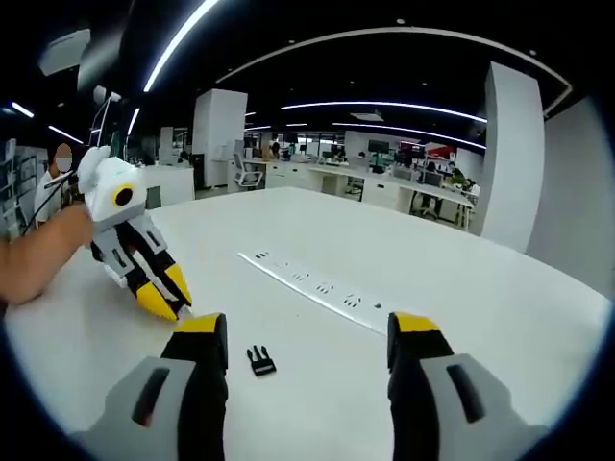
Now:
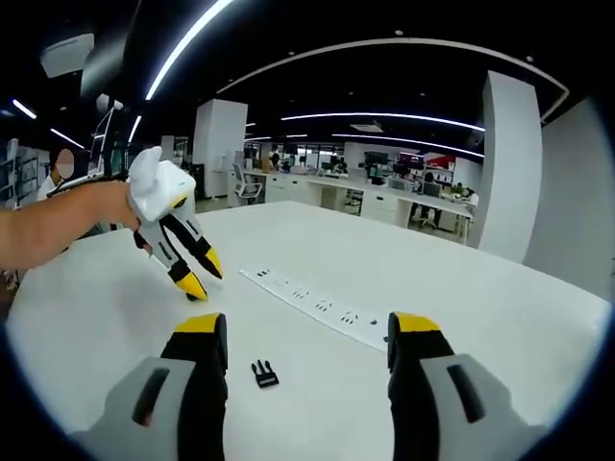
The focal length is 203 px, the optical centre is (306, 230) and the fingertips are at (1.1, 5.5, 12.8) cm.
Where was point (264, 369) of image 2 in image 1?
[260, 355]
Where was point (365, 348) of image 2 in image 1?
[368, 332]
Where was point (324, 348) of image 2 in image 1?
[325, 332]
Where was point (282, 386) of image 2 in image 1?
[279, 374]
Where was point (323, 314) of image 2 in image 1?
[324, 296]
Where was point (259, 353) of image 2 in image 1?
[255, 339]
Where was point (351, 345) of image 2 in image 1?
[352, 329]
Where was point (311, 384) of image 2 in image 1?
[311, 372]
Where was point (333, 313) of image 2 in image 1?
[335, 296]
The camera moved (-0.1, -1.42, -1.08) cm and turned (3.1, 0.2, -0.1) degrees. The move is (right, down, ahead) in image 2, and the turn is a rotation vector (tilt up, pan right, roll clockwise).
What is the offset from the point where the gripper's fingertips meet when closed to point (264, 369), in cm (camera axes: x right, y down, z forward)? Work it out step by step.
Same point in image 1: (260, 355)
Lens distortion: too large to triangulate
Depth by eye: about 16.9 cm
Right of the camera: about -4.4 cm
Down from the camera: about 14.3 cm
Offset = (right, down, depth) - fingertips = (-4.4, 14.3, 16.9) - (1.1, 5.5, 12.8) = (-5.5, 8.8, 4.1) cm
Would the fingertips close on that exact spot? no
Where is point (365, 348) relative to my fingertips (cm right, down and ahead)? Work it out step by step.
Same point in image 1: (368, 332)
Lens distortion: too large to triangulate
Depth by eye: about 20.8 cm
Right of the camera: about 7.1 cm
Down from the camera: about 14.3 cm
Offset = (right, down, depth) - fingertips = (7.1, 14.3, 20.8) - (1.1, 5.5, 12.8) = (6.0, 8.8, 8.0) cm
Would the fingertips close on that exact spot? no
